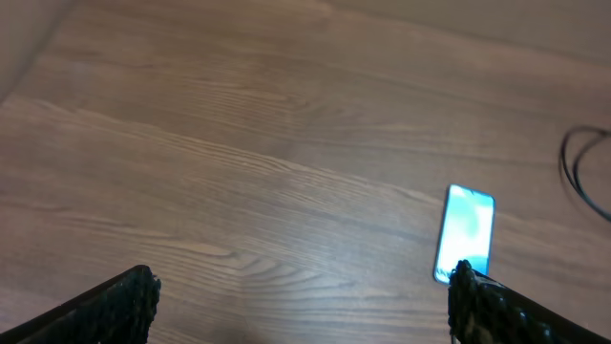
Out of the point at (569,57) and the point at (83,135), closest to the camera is the point at (83,135).
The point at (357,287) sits 44.9 centimeters from the camera.
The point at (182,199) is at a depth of 48.4 centimeters.
